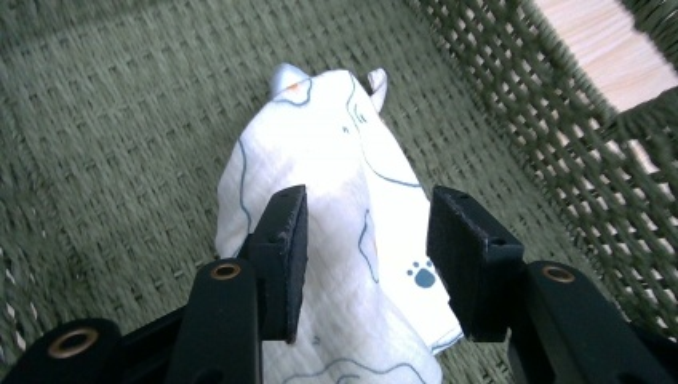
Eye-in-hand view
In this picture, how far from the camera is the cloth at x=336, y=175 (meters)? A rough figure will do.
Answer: Around 0.15 meters.
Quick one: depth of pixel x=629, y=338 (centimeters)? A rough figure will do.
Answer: About 5 centimeters.
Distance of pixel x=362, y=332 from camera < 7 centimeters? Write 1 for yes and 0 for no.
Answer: 0
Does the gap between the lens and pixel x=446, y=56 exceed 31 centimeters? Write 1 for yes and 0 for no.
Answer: 0
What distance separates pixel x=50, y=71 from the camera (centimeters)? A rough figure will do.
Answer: It's roughly 20 centimeters from the lens.
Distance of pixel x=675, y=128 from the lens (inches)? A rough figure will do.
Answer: 6 inches from the camera.
